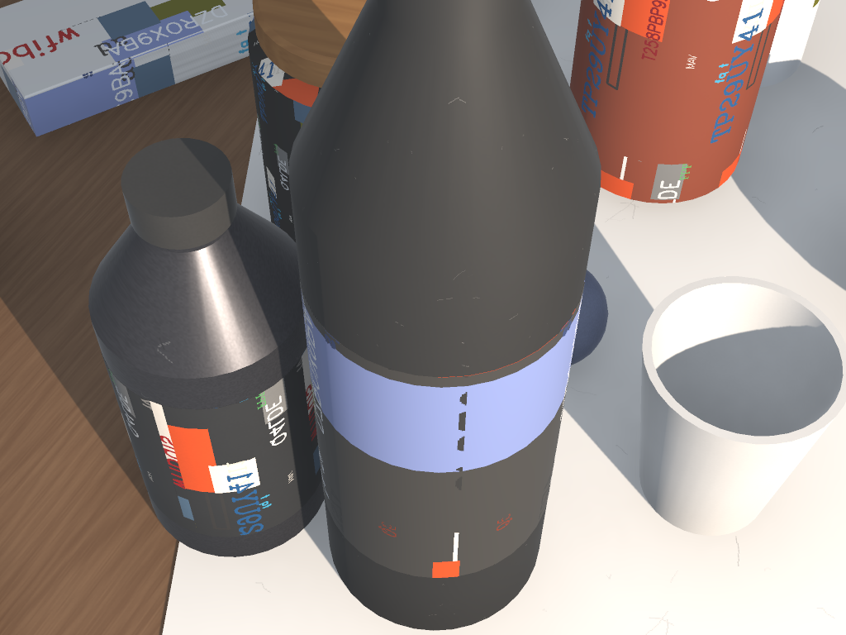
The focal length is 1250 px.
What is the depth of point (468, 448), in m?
0.338
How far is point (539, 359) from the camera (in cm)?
32.0
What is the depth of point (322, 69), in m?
0.428
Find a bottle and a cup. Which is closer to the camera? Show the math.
Bottle: pixel (209, 355), depth ≈ 35.7 cm
Cup: pixel (737, 385), depth ≈ 45.6 cm
Comparison: 35.7 < 45.6
Closer to the camera: bottle
